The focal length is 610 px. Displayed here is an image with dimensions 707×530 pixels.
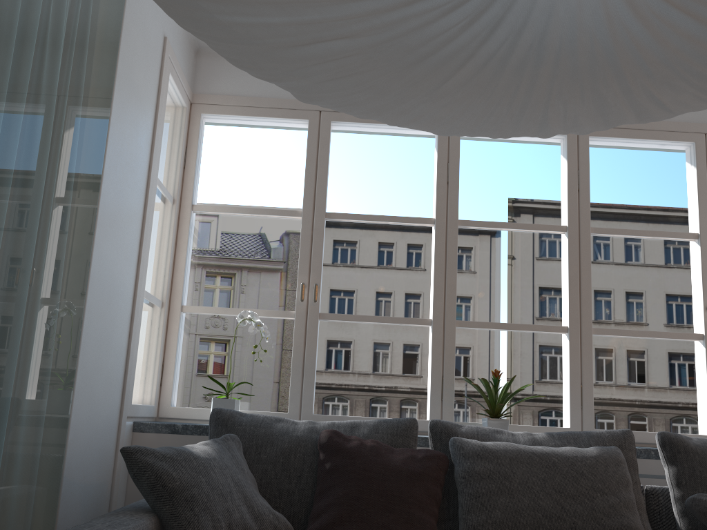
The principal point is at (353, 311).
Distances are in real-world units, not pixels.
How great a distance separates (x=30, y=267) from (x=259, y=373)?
58854mm

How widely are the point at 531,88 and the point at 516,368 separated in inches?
2096

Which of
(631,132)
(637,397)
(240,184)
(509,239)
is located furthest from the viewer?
(509,239)

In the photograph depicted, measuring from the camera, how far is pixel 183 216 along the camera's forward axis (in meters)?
3.13

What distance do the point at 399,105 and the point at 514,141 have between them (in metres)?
36.1

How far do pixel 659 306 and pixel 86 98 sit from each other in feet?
172

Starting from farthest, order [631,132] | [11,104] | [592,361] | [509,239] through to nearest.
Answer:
[509,239], [631,132], [592,361], [11,104]

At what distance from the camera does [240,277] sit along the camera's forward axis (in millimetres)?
61152

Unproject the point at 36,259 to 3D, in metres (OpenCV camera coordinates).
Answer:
(-0.90, -0.15, 1.74)

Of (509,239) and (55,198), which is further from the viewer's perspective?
(509,239)

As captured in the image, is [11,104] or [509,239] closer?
[11,104]

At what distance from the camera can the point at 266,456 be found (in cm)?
226

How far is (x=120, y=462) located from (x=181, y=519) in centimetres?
81

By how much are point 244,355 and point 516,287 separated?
2661 centimetres

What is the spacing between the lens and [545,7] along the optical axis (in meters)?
0.90

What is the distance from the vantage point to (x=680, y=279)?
4756 centimetres

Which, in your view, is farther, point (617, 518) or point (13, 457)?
point (617, 518)

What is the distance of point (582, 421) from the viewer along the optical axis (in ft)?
9.83

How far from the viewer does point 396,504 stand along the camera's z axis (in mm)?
2060

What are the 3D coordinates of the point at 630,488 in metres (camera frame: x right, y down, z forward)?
(0.99, 0.63, 2.18)

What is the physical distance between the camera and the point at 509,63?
39.4 inches

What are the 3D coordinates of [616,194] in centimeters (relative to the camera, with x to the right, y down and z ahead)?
(1071, -475, 2483)

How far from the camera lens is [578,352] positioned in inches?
120
